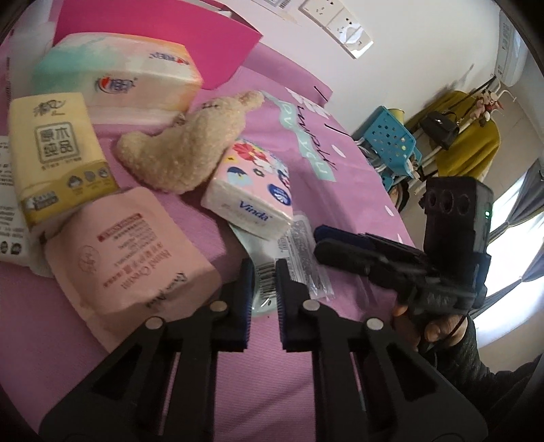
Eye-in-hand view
Do you think the beige plush rabbit at (184,150) or the point at (211,86) is closer to the camera?
The beige plush rabbit at (184,150)
Do you think the blue stool at (391,146) or the large tissue pack at (119,75) is closer to the camera?
The large tissue pack
Do you think the floral Vinda tissue pack at (252,194) or the pink hand-cream pouch at (129,258) is closer to the camera?
The pink hand-cream pouch
Do you think the point at (306,386) or the point at (106,177) is closer to the camera?
The point at (106,177)
Do you think the point at (247,100) or the point at (156,192) is closer to the camera?
The point at (156,192)
Do you think the point at (343,269) or the point at (296,284) is closer to the camera?
The point at (296,284)
